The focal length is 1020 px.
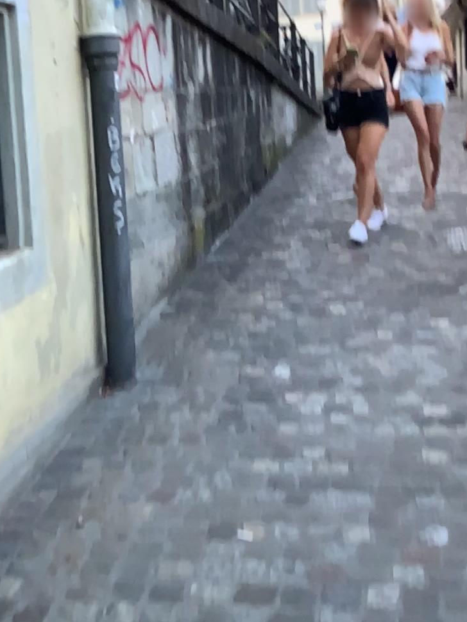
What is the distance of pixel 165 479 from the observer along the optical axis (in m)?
3.16

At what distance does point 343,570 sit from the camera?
8.61 ft

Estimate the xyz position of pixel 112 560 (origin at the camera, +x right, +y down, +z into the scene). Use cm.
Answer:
(-31, 64, 273)

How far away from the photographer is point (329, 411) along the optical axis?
3.61 metres

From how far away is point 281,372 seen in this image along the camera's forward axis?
4.01 m

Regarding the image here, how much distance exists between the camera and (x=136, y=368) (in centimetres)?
417

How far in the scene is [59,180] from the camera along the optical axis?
3.66 m

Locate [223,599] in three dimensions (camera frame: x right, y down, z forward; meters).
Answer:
(-0.02, 0.68, 2.53)

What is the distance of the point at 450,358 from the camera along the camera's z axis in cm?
408

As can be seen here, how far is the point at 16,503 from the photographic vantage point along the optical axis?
3075mm

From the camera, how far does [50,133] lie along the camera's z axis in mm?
3578
